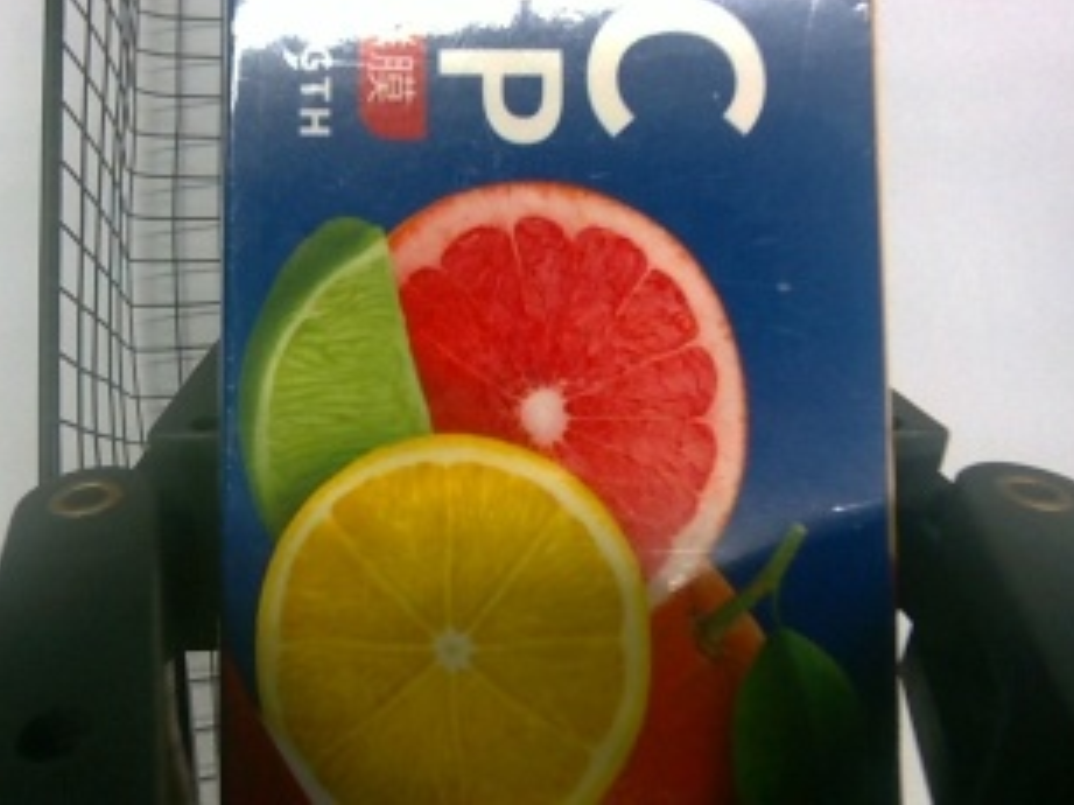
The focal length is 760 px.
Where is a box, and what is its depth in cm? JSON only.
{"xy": [557, 603], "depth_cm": 6.6}
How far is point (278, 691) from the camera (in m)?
0.066
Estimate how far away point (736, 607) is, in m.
0.067
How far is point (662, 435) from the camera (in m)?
0.068
